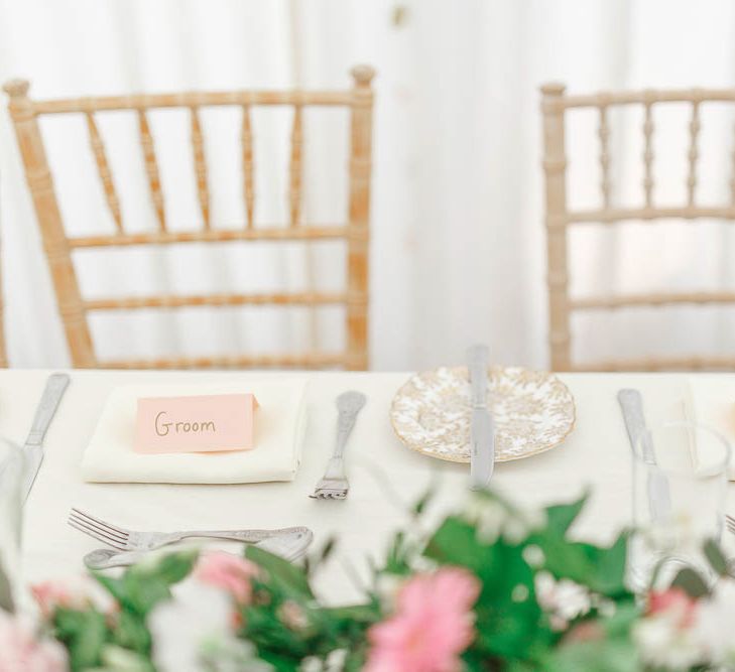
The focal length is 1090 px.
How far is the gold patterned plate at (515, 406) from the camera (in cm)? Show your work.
Edges: (389, 414), (575, 414)
Actual size parallel to the image plane ≈ 20.4 cm
Size in the image = 575 − 389 = 186 px
Depth = focal length × actual size ÷ size in the image = 1090 × 20.4 ÷ 186 = 119.5 cm
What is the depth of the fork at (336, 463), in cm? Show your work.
Edges: (357, 391), (327, 499)
Actual size parallel to the image plane ≈ 11.7 cm
Size in the image = √((357 − 327)² + (499 − 391)²) = 112 px
Depth = focal length × actual size ÷ size in the image = 1090 × 11.7 ÷ 112 = 113.9 cm
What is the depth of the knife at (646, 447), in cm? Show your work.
Edges: (628, 388), (664, 519)
Actual size parallel to the image plane ≈ 12.1 cm
Size in the image = √((664 − 628)² + (519 − 388)²) = 136 px
Depth = focal length × actual size ÷ size in the image = 1090 × 12.1 ÷ 136 = 97.0 cm
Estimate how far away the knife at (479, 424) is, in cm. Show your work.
Edges: (479, 345), (483, 485)
Actual size parallel to the image plane ≈ 14.0 cm
Size in the image = √((483 − 479)² + (485 − 345)²) = 140 px
Depth = focal length × actual size ÷ size in the image = 1090 × 14.0 ÷ 140 = 109.0 cm
